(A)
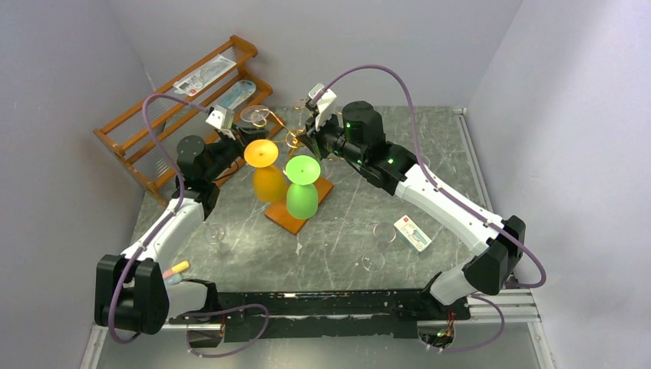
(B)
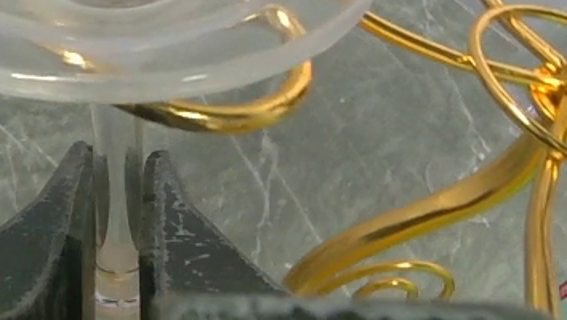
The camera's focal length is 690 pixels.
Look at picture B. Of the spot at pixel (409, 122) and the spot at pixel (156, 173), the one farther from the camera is the spot at pixel (409, 122).
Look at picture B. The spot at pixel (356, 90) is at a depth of 25.7 in.
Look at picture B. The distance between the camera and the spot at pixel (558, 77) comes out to 6.6 in.
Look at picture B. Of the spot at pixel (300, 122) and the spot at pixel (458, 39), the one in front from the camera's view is the spot at pixel (300, 122).
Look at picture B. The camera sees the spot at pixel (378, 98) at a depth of 25.9 in.
